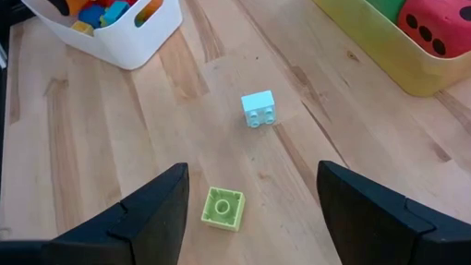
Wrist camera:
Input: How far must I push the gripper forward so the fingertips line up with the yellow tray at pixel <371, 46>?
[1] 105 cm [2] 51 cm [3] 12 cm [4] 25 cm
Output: 4
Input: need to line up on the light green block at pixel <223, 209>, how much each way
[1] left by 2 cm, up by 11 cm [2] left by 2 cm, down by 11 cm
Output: 2
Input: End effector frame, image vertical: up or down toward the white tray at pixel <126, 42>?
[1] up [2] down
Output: 1
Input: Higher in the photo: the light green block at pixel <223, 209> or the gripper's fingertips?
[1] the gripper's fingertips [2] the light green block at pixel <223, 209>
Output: 1
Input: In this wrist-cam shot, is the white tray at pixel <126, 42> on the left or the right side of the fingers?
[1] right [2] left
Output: 2
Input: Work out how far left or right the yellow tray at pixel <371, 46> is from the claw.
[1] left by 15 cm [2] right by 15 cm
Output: 2
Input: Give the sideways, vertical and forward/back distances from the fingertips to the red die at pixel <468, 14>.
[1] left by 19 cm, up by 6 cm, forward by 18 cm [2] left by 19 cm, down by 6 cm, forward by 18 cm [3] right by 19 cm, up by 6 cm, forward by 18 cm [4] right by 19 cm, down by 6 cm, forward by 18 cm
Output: 3
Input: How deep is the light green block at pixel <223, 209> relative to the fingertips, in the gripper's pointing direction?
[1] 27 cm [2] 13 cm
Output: 2
